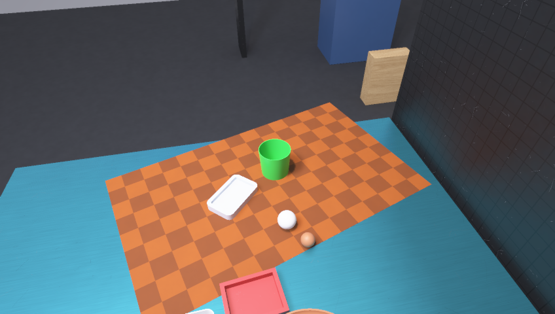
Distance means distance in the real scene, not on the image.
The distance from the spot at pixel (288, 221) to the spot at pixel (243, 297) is 17.1cm.
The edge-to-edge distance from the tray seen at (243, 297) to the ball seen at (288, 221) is 9.3cm.
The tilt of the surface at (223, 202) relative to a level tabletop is 0°.
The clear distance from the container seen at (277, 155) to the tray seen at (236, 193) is 3.8cm.
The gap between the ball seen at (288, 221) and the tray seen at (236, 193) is 9.0cm.
